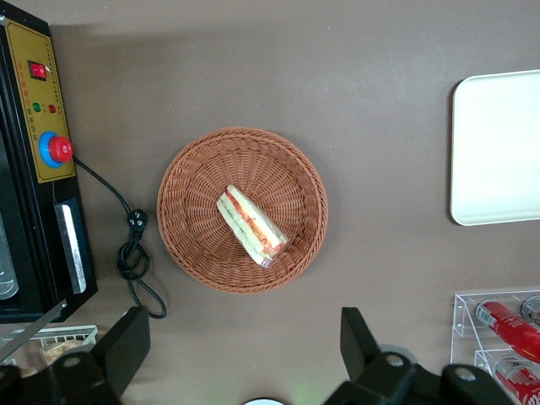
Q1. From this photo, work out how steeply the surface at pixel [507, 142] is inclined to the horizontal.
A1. 0 degrees

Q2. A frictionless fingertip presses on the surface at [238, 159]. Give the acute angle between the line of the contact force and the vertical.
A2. 2 degrees

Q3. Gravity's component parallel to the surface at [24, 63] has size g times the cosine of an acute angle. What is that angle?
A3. 2 degrees

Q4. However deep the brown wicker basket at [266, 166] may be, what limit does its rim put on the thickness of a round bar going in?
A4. 27 centimeters

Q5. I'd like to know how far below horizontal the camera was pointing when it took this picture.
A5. 78 degrees

